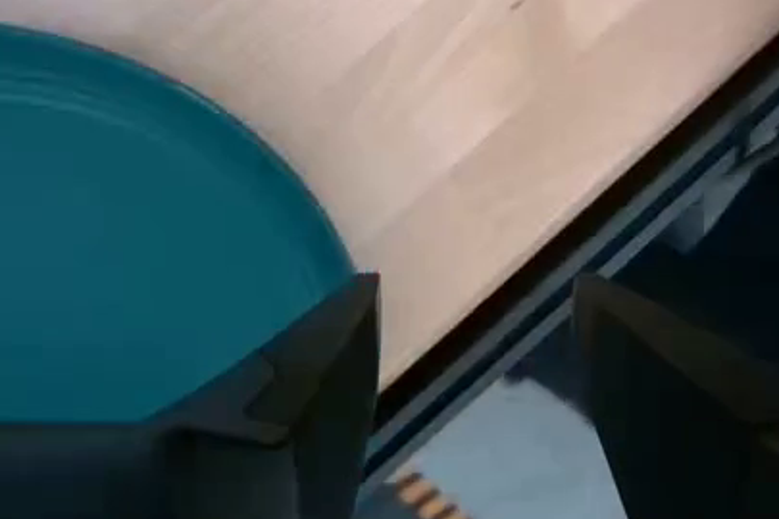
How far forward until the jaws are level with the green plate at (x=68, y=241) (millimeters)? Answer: 65
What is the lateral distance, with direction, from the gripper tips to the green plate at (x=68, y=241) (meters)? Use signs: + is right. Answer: -0.111
